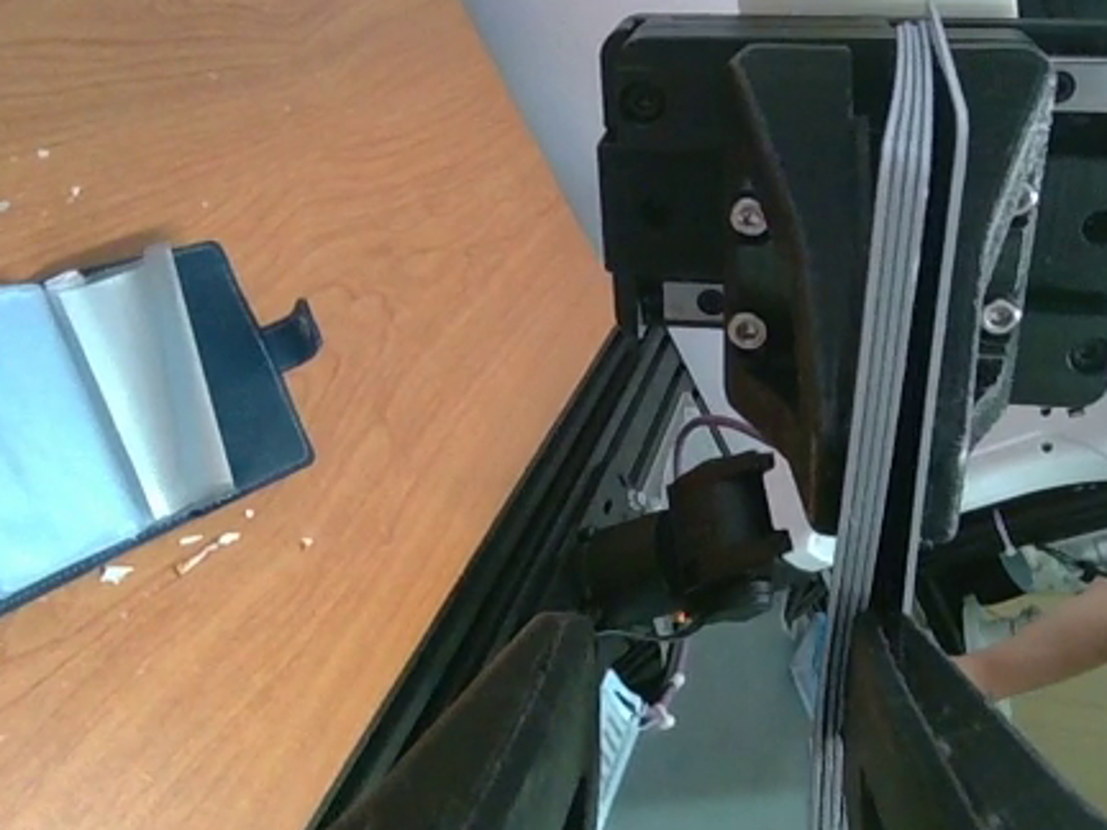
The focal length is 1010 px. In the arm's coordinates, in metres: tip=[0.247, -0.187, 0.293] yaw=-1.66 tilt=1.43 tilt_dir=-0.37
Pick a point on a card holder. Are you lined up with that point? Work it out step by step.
Card holder: at (70, 431)
Going straight down, the gripper lands: left of the picture
Error right in the picture ≈ 0.048 m
Error up in the picture ≈ 0.176 m
Picture right, in the arm's axes = (cos(yaw), sin(yaw)) = (cos(-1.66), sin(-1.66)) = (-0.089, -0.996)
Picture up, in the arm's axes = (-sin(yaw), cos(yaw)) = (0.996, -0.089)
Move = error right × picture right + error up × picture up = 0.048 × (-0.089, -0.996) + 0.176 × (0.996, -0.089) = (0.171, -0.063) m
Goal = tip + move = (0.247, -0.187) + (0.171, -0.063) = (0.418, -0.250) m
Distance to move = √(0.171² + (-0.063)²) = 0.182 m
Lined up (within 0.02 m)? 0.182 ≥ 0.02, so no
